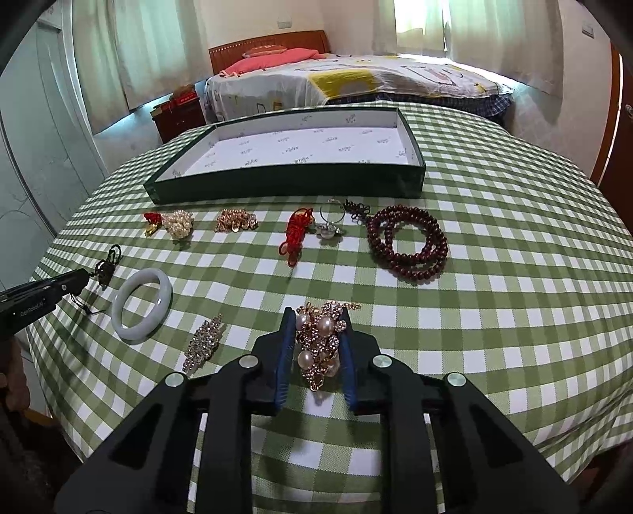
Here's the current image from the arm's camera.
In camera coordinates, the checked worktop seen at 495,316 has a depth of thirteen centimetres.
Of the spot at 488,275 and the spot at 380,207, the camera is closer to the spot at 488,275.
Between the spot at 380,207 and the checked worktop seen at 495,316, the distance is thirteen centimetres.
Judging by eye, the spot at 391,235 is eighteen centimetres from the camera.
Looking at the spot at 429,106 and the spot at 505,270, the camera sits closer to the spot at 505,270.
The spot at 434,292 sits fifteen centimetres from the camera.
In this image, the depth of the spot at 212,302 is roughly sixteen centimetres.
